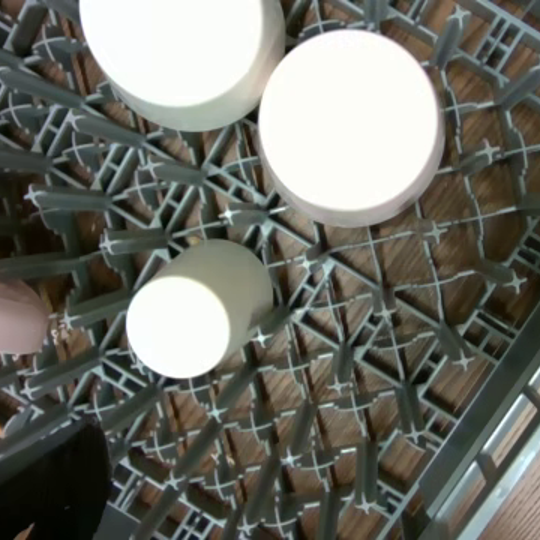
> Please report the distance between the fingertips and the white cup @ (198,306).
179 millimetres.
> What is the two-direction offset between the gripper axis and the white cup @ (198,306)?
75 millimetres left, 54 millimetres down.
